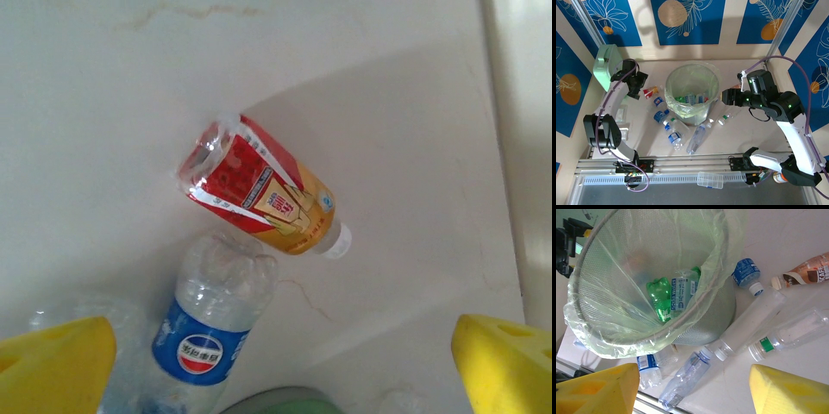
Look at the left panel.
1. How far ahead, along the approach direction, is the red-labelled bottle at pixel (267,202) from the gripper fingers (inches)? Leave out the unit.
4.4
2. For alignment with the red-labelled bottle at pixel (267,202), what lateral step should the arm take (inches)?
left: 0.3
